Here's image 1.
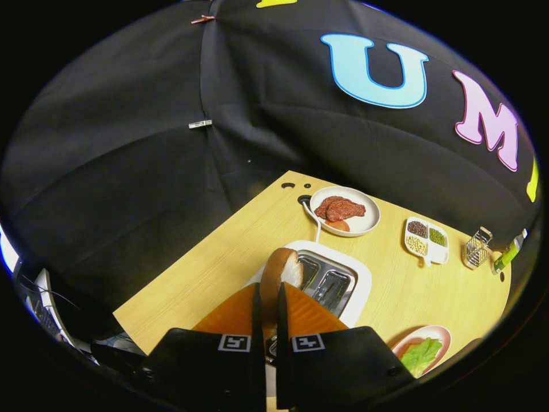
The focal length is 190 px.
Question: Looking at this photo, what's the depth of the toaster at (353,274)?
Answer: About 7.3 inches

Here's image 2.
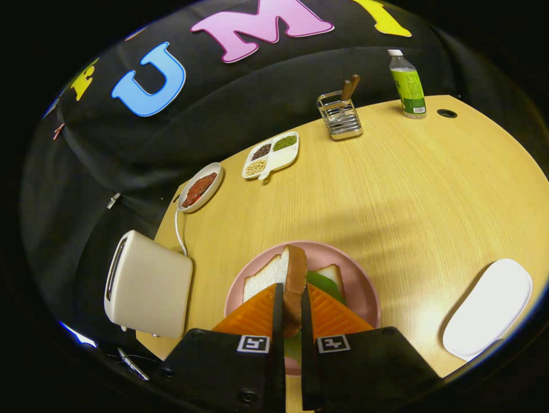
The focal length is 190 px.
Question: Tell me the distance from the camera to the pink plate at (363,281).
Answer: About 6.6 inches

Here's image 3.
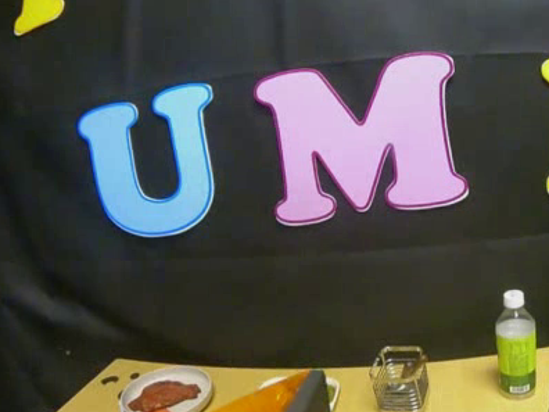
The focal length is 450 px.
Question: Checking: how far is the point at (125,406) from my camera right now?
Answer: About 31.2 inches

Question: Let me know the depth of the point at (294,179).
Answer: About 33.3 inches

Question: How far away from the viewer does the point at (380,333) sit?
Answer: About 33.8 inches

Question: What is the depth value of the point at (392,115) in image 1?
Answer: About 16.4 inches

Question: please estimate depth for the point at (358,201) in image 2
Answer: About 10.1 inches

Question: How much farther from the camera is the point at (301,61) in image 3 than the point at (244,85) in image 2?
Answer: 13.7 inches

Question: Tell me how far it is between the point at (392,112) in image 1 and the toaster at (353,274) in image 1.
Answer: About 21.2 inches

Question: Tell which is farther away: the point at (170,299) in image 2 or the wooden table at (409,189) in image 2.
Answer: The point at (170,299) in image 2

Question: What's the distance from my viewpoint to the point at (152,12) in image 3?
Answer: About 34.4 inches

